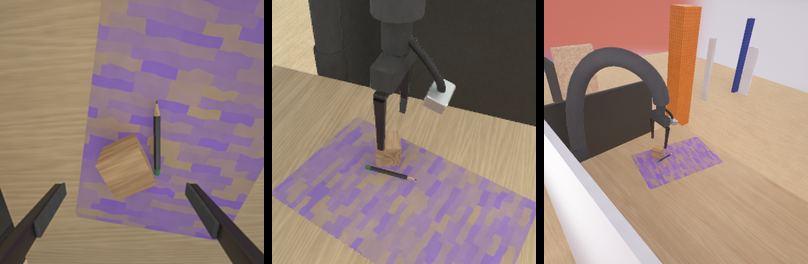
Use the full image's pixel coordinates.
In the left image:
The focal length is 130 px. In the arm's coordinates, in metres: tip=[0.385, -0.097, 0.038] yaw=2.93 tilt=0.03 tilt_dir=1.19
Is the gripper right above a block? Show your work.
Block: at (125, 167)
Going straight down, the gripper lands at: (125, 168)
Offset right in the picture ≈ 0.001 m
Offset up in the picture ≈ 0.001 m
Picture right, in the arm's axes = (cos(yaw), sin(yaw)) = (cos(2.93), sin(2.93)) = (-0.978, 0.210)
Picture up, in the arm's axes = (-sin(yaw), cos(yaw)) = (-0.210, -0.978)
Move = offset right * picture right + offset up * picture up = 0.001 * (-0.978, 0.210) + 0.001 * (-0.210, -0.978) = (-0.001, -0.001) m
New position = tip + move = (0.385, -0.097) + (-0.001, -0.001) = (0.384, -0.098) m
Distance to move = sqrt((-0.001)^2 + (-0.001)^2) = 0.001 m
Lined up (within 0.02 m)? 0.001 < 0.02, so yes
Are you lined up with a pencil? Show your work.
Pencil: at (156, 140)
Going straight down, the gripper lands at: (125, 168)
Offset right in the picture ≈ 0.042 m
Offset up in the picture ≈ 0.016 m
Picture right, in the arm's axes = (cos(yaw), sin(yaw)) = (cos(2.93), sin(2.93)) = (-0.978, 0.210)
Picture up, in the arm's axes = (-sin(yaw), cos(yaw)) = (-0.210, -0.978)
Move = offset right * picture right + offset up * picture up = 0.042 * (-0.978, 0.210) + 0.016 * (-0.210, -0.978) = (-0.044, -0.007) m
New position = tip + move = (0.385, -0.097) + (-0.044, -0.007) = (0.341, -0.104) m
Distance to move = sqrt((-0.044)^2 + (-0.007)^2) = 0.045 m
Lined up (within 0.02 m)? 0.045 >= 0.02, so no
